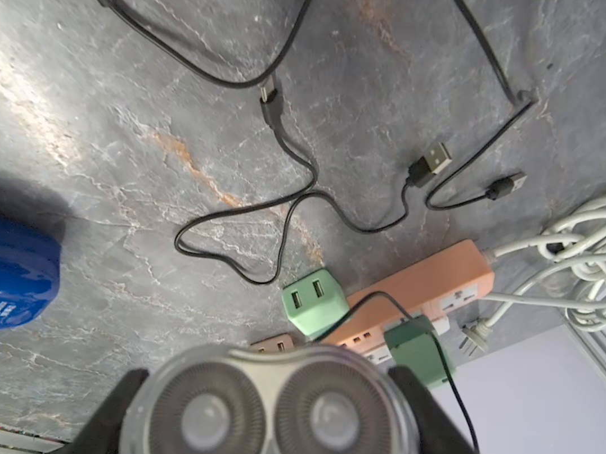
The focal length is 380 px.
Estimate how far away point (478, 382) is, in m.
0.677
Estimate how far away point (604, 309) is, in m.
0.402
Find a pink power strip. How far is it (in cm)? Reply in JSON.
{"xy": [426, 285], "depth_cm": 31.4}
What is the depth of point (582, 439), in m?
0.612
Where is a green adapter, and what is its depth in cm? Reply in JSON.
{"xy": [314, 299], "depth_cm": 27.6}
